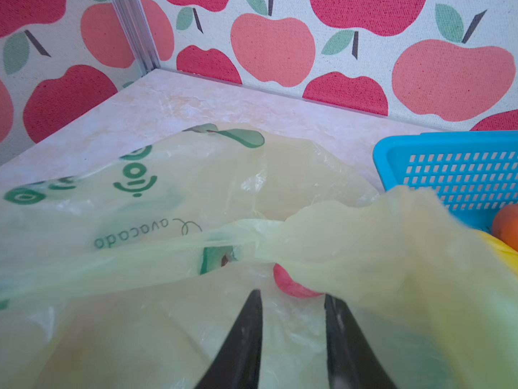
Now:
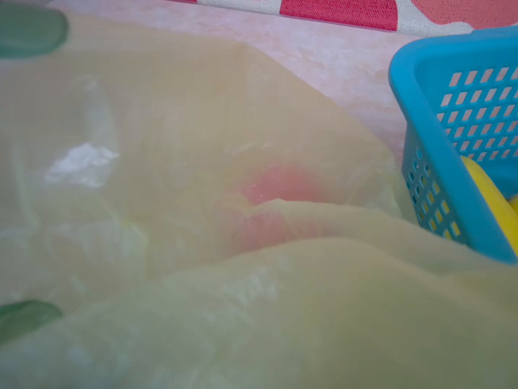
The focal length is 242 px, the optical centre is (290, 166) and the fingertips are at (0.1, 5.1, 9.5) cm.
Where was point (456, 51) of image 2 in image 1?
[411, 144]
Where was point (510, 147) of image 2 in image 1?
[457, 203]
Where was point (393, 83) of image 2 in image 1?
[374, 159]
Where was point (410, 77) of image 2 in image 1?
[384, 157]
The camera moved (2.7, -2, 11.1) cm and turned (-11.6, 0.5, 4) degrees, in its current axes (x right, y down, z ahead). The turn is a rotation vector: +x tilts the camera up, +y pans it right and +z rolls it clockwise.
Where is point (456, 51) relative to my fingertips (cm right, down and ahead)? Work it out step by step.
Same point in image 1: (411, 144)
Lens distortion: small
With the camera's turn undone = (411, 144) rotated by (11.6, -0.5, -4) degrees = (410, 84)
Disparity in x = 410 − 456 = -46 px
Pixels from centre = 410 − 290 = 120 px
Depth = (focal length × move right − pixels from centre × move ahead) ÷ disparity = (242 × 2.7 − 120 × 11.1) ÷ (-46) = (653.4 − 1332) ÷ (-46) = -678.6 ÷ (-46) = 14.8 cm
Right of the camera ≈ 10.2 cm
Down from the camera ≈ -6.5 cm
Offset = (right, down, depth) − fingertips = (10.2, -6.5, 14.8) − (0.1, 5.1, 9.5) = (10.1, -11.6, 5.3) cm
Would the fingertips close on that exact spot? no
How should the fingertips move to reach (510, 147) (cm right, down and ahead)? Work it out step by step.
Same point in image 1: (457, 203)
Lens distortion: small
With the camera's turn undone = (457, 203) rotated by (11.6, -0.5, -4) degrees = (453, 142)
Disparity in x = 453 − 510 = -57 px
Pixels from centre = 453 − 290 = 163 px
Depth = (focal length × move right − pixels from centre × move ahead) ÷ disparity = (242 × 2.7 − 163 × 11.1) ÷ (-57) = (653.4 − 1809.3) ÷ (-57) = -1155.9 ÷ (-57) = 20.3 cm
Right of the camera = (x − centre x) × depth ÷ focal length = (510 − 290) × 20.3 ÷ 242 = 18.5 cm
Down from the camera = (y − centre y) × depth ÷ focal length = (147 − 166) × 20.3 ÷ 242 = -1.6 cm
Offset = (right, down, depth) − fingertips = (18.5, -1.6, 20.3) − (0.1, 5.1, 9.5) = (18.4, -6.7, 10.8) cm
Would the fingertips close on that exact spot? no
